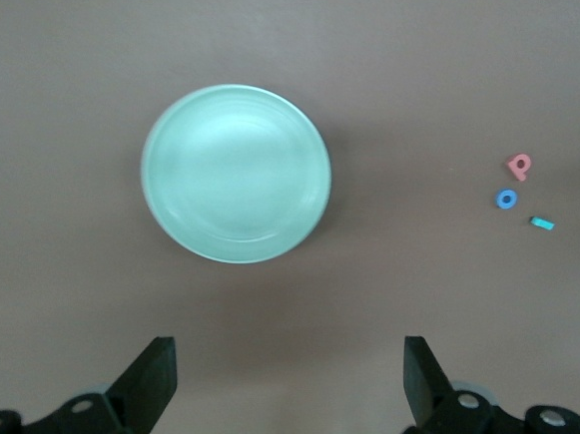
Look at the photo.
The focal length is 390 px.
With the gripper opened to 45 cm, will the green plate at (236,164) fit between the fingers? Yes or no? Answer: yes
